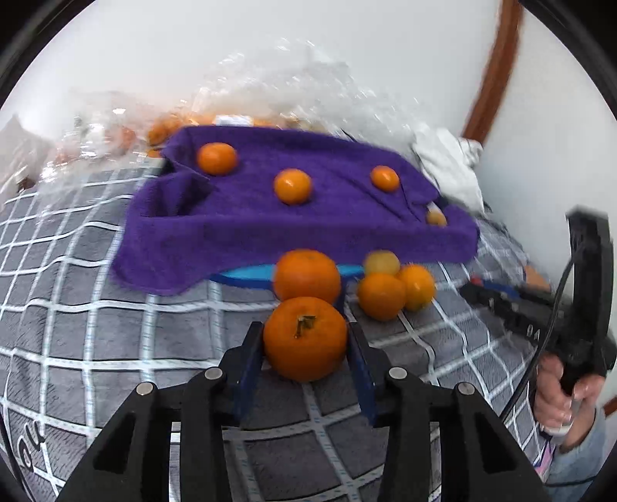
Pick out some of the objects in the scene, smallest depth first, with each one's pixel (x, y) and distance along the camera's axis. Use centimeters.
1. purple towel: [185, 226]; 12.5 cm
2. yellow-green fruit: [385, 262]; 16.7 cm
3. clear plastic bag: [289, 85]; 33.0 cm
4. white cloth: [448, 161]; 33.5 cm

